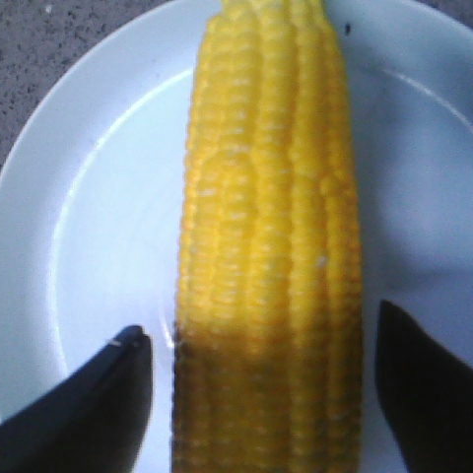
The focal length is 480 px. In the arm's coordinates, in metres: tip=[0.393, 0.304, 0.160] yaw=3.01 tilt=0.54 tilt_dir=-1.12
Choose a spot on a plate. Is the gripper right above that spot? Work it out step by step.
Plate: pixel (467, 150)
Spot straight below the gripper: (269, 358)
Offset right in the image ≈ 0.049 m
Offset up in the image ≈ 0.052 m
Image right, in the arm's axes = (cos(yaw), sin(yaw)) = (cos(3.01), sin(3.01)) = (-0.991, 0.131)
Image up, in the arm's axes = (-sin(yaw), cos(yaw)) = (-0.131, -0.991)
Move = offset right × image right + offset up × image up = 0.049 × (-0.991, 0.131) + 0.052 × (-0.131, -0.991) = (-0.055, -0.045) m
New position = tip + move = (0.393, 0.304) + (-0.055, -0.045) = (0.338, 0.259) m
Distance to move = √((-0.055)² + (-0.045)²) = 0.071 m
Lined up (within 0.02 m)? 0.071 ≥ 0.02, so no
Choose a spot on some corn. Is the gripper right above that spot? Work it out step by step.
Corn: pixel (267, 352)
Spot straight below the gripper: (269, 358)
Offset right in the image ≈ 0.004 m
Offset up in the image ≈ 0.003 m
Image right, in the arm's axes = (cos(yaw), sin(yaw)) = (cos(3.01), sin(3.01)) = (-0.991, 0.131)
Image up, in the arm's axes = (-sin(yaw), cos(yaw)) = (-0.131, -0.991)
Move = offset right × image right + offset up × image up = 0.004 × (-0.991, 0.131) + 0.003 × (-0.131, -0.991) = (-0.004, -0.002) m
New position = tip + move = (0.393, 0.304) + (-0.004, -0.002) = (0.389, 0.302) m
Distance to move = √((-0.004)² + (-0.002)²) = 0.004 m
Lined up (within 0.02 m)? 0.004 < 0.02, so yes
